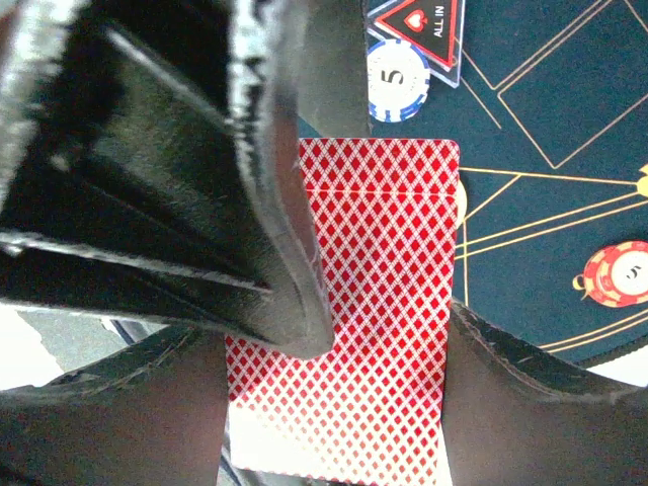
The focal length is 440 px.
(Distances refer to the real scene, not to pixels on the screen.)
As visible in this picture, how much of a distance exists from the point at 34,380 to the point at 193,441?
30.9 centimetres

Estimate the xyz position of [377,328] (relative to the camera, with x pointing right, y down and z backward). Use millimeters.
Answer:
(14, 23, -116)

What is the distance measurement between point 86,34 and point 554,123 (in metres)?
0.28

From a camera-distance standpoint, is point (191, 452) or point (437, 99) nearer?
point (191, 452)

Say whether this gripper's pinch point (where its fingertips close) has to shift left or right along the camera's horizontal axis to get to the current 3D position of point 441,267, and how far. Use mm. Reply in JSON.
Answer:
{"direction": "right", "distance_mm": 27}

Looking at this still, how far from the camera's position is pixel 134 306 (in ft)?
0.29

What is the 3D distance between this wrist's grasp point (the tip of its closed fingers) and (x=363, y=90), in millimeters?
76

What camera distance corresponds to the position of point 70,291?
0.271ft

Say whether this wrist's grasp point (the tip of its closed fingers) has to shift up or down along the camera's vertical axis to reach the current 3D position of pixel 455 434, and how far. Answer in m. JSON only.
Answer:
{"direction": "down", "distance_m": 0.030}

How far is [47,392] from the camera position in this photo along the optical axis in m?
0.06

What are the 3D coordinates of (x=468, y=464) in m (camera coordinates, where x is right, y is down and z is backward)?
(0.033, 0.050, -0.097)

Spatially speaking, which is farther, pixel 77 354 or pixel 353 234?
pixel 77 354

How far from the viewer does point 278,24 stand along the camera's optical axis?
4.0 cm

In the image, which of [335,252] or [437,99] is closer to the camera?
[335,252]

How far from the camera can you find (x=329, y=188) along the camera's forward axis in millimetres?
111

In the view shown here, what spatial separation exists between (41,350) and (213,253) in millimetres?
323

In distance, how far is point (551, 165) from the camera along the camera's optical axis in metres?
0.27

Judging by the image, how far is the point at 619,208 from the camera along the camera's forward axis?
270 millimetres

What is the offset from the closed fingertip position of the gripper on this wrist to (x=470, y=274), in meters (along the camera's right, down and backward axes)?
(0.094, 0.003, -0.137)

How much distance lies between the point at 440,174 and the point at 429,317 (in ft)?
0.12

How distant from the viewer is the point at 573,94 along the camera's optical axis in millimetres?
261

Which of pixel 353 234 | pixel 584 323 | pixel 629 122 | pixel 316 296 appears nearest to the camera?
pixel 316 296

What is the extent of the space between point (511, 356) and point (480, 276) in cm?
21.3

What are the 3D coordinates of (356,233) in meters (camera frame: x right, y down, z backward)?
(0.008, -0.002, -0.112)

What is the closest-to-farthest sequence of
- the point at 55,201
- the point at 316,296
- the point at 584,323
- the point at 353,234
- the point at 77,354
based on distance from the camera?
the point at 55,201, the point at 316,296, the point at 353,234, the point at 584,323, the point at 77,354

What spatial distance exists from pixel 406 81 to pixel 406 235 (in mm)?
158

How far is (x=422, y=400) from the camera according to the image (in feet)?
0.39
